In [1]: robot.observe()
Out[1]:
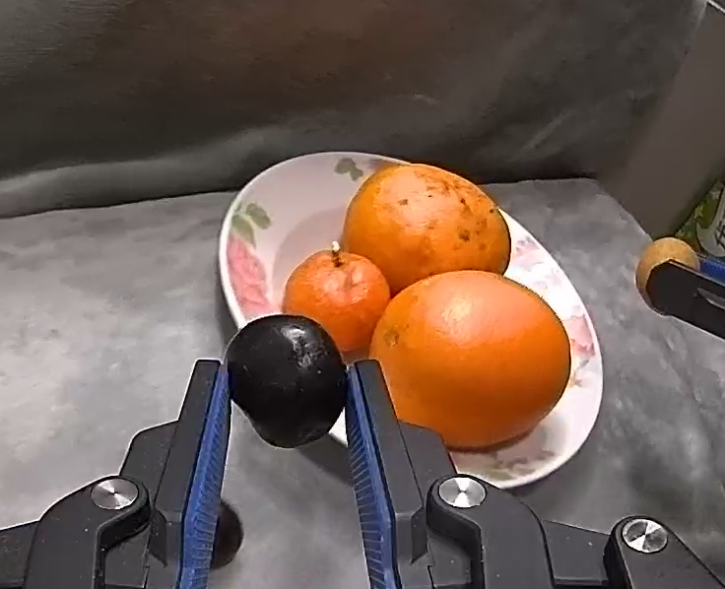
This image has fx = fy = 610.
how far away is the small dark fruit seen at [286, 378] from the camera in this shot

The distance between the lens and the small dark fruit seen at [286, 378] is 4.6 inches.

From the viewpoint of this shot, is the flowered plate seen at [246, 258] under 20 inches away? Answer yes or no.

yes

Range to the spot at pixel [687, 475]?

The spot at pixel [687, 475] sits 10.8 inches from the camera.

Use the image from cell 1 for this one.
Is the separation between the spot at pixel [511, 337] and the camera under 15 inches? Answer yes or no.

yes

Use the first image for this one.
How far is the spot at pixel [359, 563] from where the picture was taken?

Relative to the camera, the spot at pixel [359, 563] sits at a depth of 7.5 inches.

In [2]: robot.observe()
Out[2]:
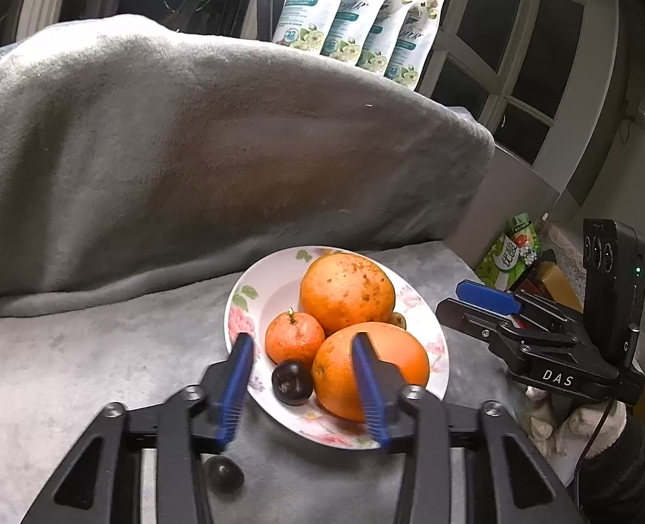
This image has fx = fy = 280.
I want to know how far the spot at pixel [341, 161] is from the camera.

The distance between the camera and the spot at pixel [341, 161] comes out to 8.9 inches.

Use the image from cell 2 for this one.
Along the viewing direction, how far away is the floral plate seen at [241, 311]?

The z-distance from the camera to the floral plate seen at [241, 311] is 7.3 inches.

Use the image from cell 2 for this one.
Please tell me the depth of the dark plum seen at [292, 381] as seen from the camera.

The z-distance from the camera to the dark plum seen at [292, 381] is 5.8 inches.

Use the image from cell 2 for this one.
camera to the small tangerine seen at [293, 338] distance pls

The image puts the small tangerine seen at [293, 338] at a depth of 6.8 inches.

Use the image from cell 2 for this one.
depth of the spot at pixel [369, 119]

The spot at pixel [369, 119] is at a depth of 8.3 inches.

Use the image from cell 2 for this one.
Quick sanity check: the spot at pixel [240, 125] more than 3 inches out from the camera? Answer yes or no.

yes

